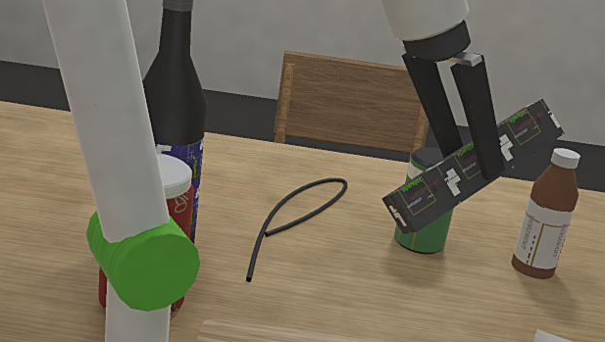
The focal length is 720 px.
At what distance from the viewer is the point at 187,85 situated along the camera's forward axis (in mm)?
720

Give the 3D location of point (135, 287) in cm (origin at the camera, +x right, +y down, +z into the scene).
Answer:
(-11.9, 8.3, 51.3)

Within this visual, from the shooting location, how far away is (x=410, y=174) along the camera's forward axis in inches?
34.70

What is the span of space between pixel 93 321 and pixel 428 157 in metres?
0.43

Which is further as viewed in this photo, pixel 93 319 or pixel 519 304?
pixel 519 304

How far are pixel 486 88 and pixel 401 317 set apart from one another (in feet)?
0.89

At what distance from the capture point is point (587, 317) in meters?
0.82

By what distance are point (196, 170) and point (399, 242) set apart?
0.29 meters

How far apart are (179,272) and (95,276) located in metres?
0.27

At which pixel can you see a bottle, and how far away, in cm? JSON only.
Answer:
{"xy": [547, 217], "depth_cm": 85.6}

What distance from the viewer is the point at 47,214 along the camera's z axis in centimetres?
86.6

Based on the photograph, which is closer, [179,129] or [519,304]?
[179,129]

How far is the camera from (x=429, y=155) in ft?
2.90

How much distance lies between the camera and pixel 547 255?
2.870 feet

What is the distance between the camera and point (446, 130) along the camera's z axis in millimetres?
723

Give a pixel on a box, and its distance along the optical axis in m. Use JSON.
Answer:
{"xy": [467, 171], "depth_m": 0.694}

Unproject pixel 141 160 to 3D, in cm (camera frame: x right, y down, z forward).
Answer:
(-10.9, -0.7, 48.6)

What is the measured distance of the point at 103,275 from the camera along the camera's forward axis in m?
0.69
